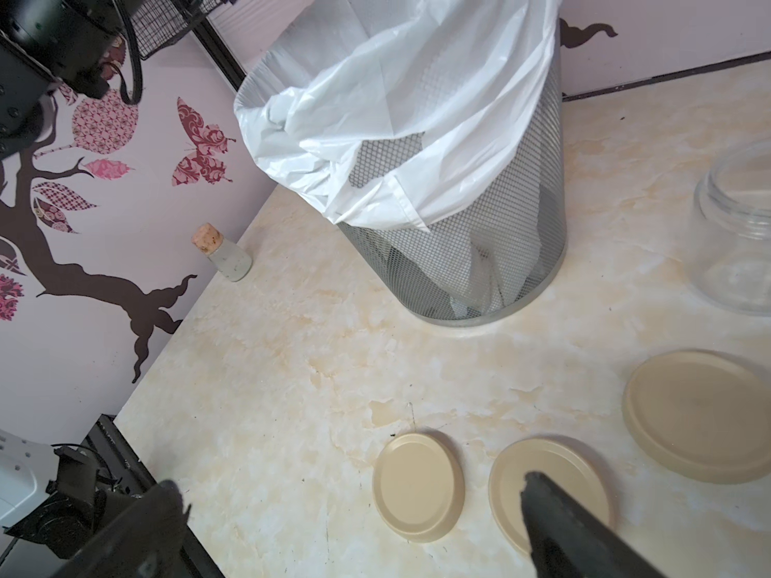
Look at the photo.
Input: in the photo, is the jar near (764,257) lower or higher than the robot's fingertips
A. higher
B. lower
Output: A.
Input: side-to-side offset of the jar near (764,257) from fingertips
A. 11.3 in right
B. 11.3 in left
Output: A.
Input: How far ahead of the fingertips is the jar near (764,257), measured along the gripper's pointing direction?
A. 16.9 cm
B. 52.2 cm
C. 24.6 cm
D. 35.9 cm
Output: A.
